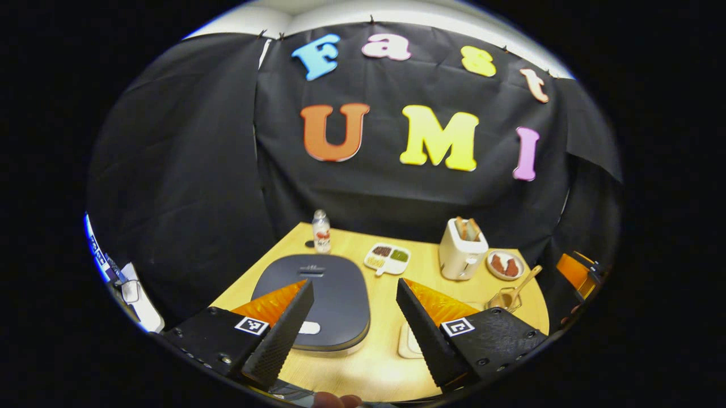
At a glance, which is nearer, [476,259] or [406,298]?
[406,298]

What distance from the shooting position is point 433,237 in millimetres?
830

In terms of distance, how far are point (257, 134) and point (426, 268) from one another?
99.6 cm

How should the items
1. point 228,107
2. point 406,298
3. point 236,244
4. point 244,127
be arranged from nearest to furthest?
point 406,298
point 228,107
point 244,127
point 236,244

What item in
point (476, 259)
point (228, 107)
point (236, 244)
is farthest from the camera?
point (236, 244)

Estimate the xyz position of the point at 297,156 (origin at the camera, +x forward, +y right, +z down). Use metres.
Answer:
(0.777, -0.298, -0.266)

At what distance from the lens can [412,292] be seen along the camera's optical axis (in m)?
0.12

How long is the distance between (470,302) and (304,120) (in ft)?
3.33

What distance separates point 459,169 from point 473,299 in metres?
0.59

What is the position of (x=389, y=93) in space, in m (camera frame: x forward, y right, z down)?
(0.613, 0.119, -0.534)

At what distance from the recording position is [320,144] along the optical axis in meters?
0.75

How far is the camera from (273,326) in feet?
0.22

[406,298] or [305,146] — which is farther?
[305,146]

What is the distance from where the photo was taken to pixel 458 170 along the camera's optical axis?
2.274ft

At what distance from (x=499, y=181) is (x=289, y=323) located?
89.4 cm

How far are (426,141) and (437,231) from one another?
1.553 feet

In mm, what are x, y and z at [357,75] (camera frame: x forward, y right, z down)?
(592, -19, -646)

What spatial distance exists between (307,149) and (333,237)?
462 millimetres

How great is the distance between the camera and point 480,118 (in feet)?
1.88

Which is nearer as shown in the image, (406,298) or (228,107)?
(406,298)

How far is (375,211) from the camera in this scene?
0.82m

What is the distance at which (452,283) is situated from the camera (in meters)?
0.49

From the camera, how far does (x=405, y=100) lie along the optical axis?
0.61 meters
